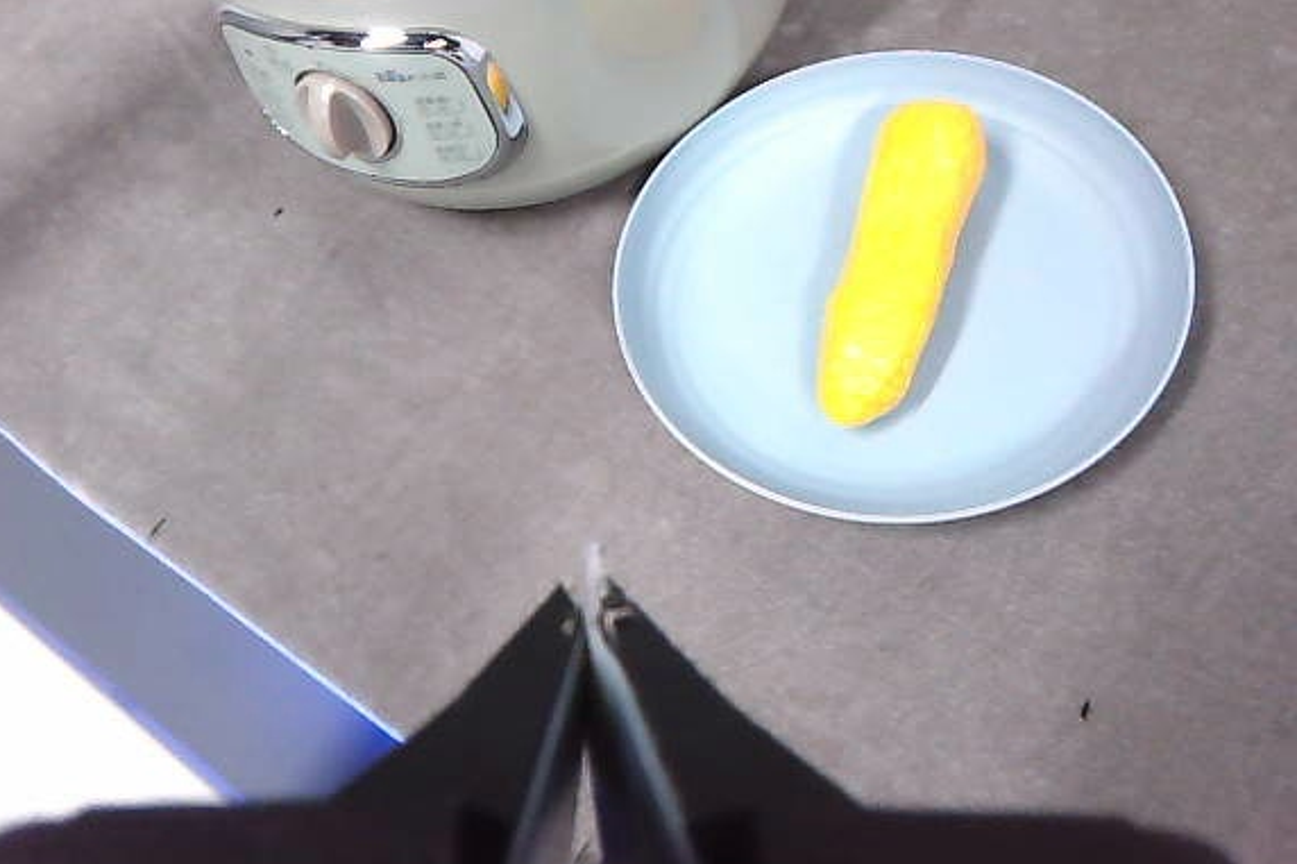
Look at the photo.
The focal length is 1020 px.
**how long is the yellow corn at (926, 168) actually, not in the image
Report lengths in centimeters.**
12.6 centimeters

